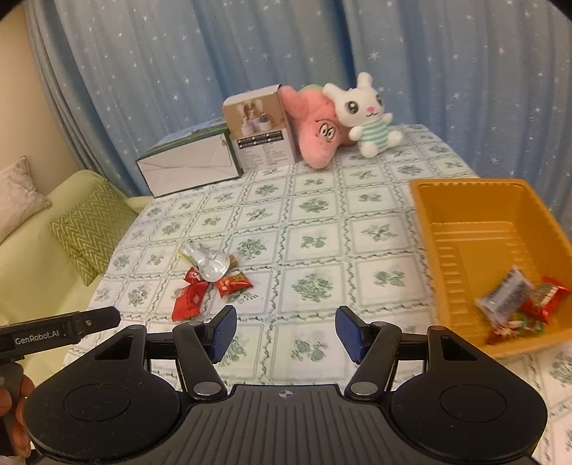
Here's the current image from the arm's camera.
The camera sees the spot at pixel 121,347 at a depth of 74 millimeters.
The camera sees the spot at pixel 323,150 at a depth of 553 millimeters.
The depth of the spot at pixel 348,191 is 484 millimeters.
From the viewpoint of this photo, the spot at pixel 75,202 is 1051 millimeters away.
